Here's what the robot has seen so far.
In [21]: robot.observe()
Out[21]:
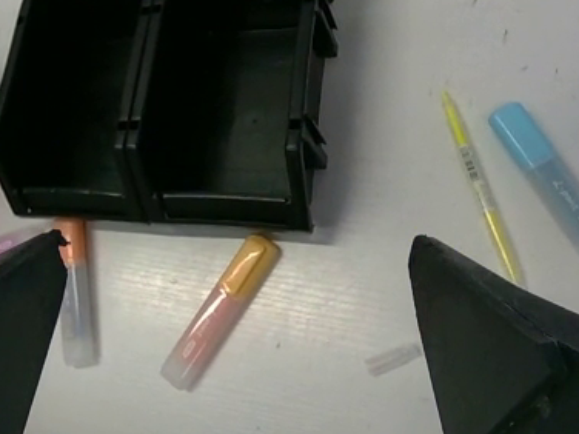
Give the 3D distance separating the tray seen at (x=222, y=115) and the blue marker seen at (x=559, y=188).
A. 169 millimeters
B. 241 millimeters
B

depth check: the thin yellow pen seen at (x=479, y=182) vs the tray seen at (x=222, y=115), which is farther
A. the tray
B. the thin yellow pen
A

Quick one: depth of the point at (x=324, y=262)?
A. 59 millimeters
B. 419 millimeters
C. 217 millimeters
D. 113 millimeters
B

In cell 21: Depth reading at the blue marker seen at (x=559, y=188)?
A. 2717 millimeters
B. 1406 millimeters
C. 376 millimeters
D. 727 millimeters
C

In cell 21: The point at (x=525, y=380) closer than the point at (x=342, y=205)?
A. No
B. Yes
B

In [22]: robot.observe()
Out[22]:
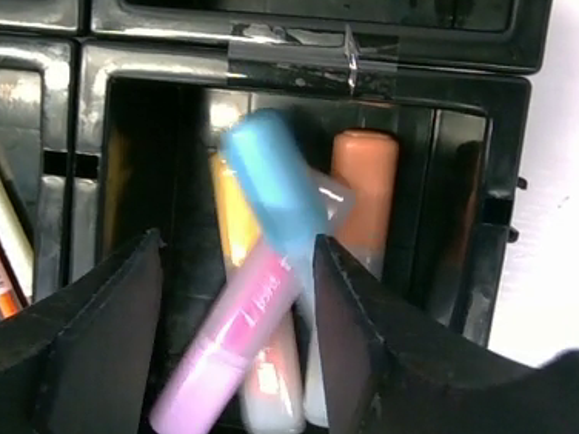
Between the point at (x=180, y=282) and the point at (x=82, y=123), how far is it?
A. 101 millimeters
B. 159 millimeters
A

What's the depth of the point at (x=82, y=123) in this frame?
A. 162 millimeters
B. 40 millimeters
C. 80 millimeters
A

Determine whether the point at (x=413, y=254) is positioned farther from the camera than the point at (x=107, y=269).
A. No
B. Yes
B

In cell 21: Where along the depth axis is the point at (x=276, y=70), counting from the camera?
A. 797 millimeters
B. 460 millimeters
B

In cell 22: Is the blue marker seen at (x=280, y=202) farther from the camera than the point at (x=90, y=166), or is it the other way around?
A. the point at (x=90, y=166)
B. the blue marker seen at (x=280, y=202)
B

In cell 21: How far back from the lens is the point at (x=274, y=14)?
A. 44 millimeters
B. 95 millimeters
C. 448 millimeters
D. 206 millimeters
C

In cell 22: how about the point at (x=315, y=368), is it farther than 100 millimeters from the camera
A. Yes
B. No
A

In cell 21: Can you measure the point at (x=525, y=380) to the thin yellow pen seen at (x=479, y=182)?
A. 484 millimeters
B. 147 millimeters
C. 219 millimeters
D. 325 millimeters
D

